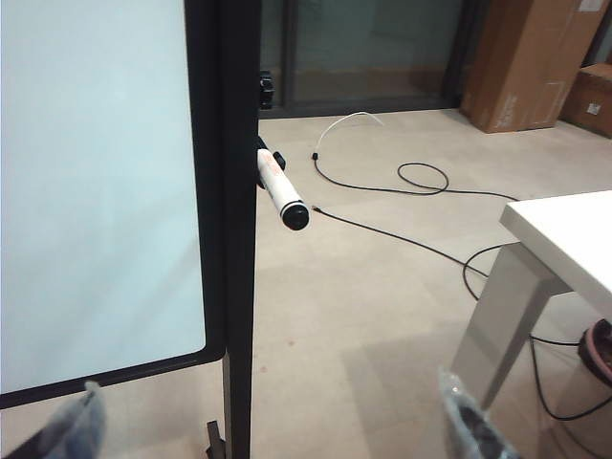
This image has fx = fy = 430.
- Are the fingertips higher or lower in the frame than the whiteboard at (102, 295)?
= lower
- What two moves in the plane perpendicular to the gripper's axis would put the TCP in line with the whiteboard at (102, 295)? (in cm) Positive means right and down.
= (-13.5, 11.2)
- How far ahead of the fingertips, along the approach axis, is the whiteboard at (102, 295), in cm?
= 16.3
